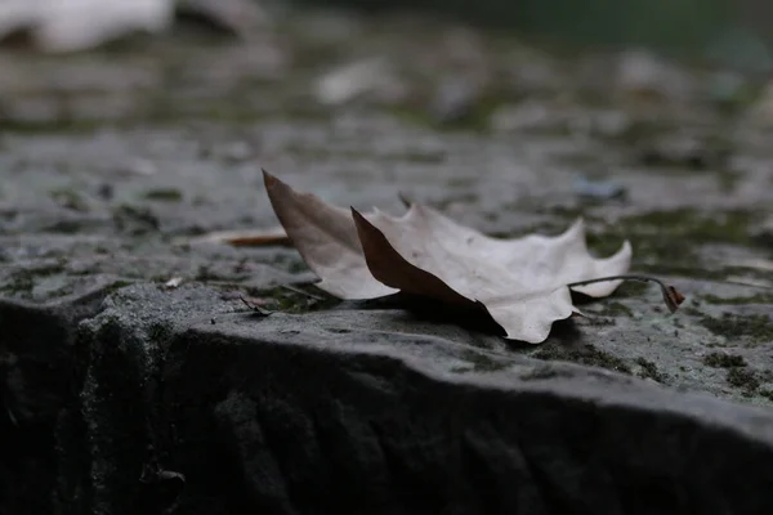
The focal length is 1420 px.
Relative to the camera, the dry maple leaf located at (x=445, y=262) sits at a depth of 46.1 centimetres.
